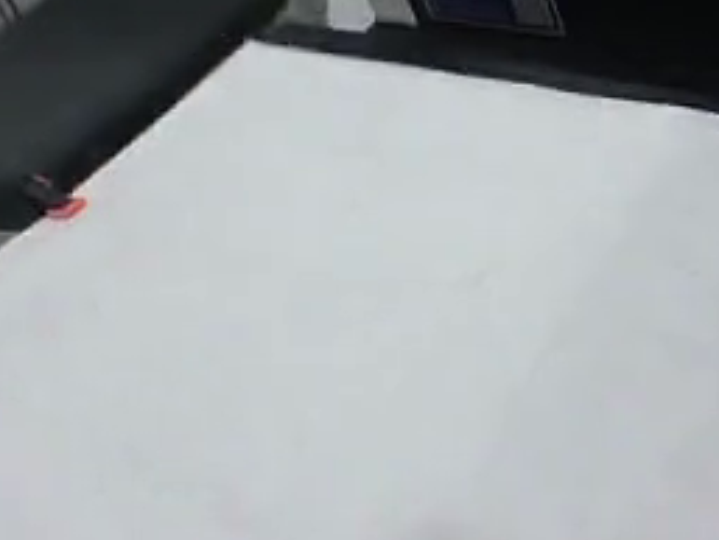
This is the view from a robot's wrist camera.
Q: which is nearer, the office chair at (85,65) or pixel (345,253)
A: pixel (345,253)
Q: Can you tell how far pixel (566,104) is from the camera (inches)? Round it. Number only.
A: 27
Q: What's farther from the viewpoint: pixel (127,46) or pixel (317,180)?
A: pixel (127,46)
Q: Give me the depth of pixel (622,216). [inches] Round it. Number only.
A: 24
